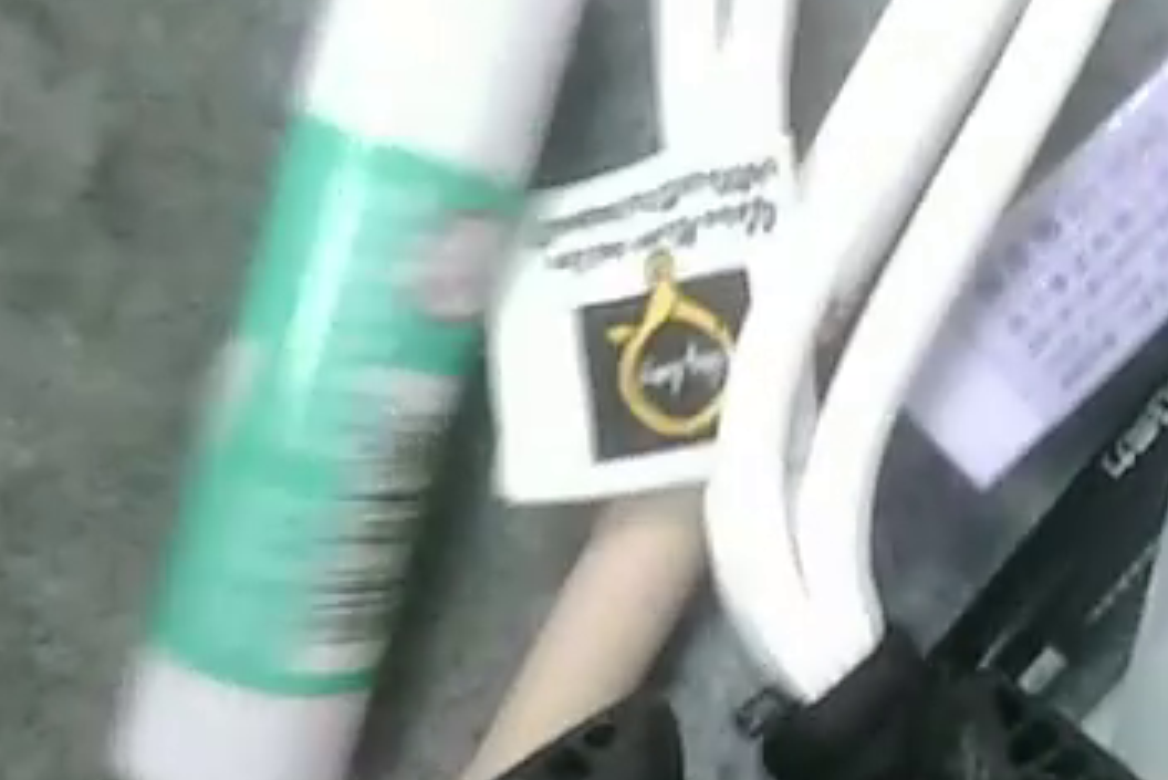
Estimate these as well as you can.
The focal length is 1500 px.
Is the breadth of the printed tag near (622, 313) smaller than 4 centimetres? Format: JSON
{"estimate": true}
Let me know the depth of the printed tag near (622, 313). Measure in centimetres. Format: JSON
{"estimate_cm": 12.5}
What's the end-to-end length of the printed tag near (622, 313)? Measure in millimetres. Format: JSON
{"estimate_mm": 30}
